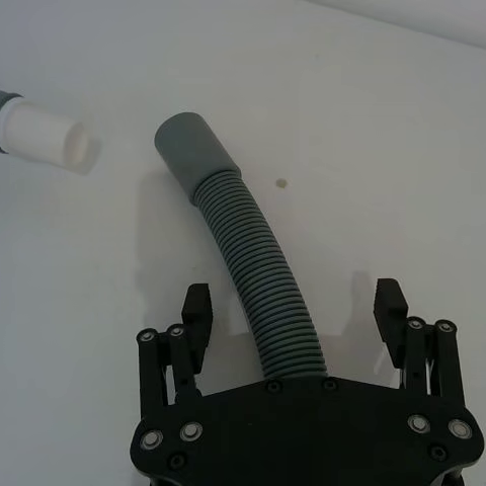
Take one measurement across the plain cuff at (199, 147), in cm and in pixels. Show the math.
True size ≈ 2.6 cm
Opposite edges: (170, 168), (216, 136)
Size in the image = sqrt((216 - 170)^2 + (168 - 136)^2) = 56 px
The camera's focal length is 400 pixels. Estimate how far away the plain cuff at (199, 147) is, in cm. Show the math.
Depth = focal length * true size / size in the image = 400 * 2.6 / 56 = 18.6 cm
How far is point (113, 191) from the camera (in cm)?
18.8
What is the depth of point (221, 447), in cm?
9.7
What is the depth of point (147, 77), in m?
0.217
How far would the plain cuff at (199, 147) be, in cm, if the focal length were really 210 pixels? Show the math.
Depth = focal length * true size / size in the image = 210 * 2.6 / 56 = 9.8 cm
